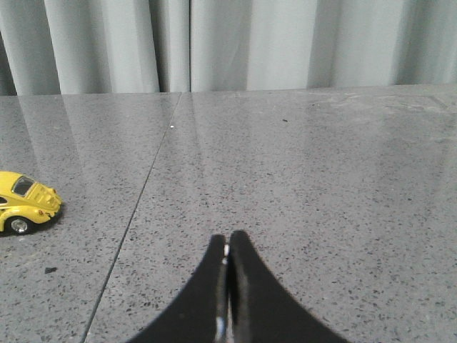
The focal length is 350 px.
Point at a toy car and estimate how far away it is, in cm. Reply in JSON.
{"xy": [29, 204], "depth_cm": 27.1}
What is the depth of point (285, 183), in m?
0.341
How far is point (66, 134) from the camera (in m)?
0.476
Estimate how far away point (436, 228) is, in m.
0.272
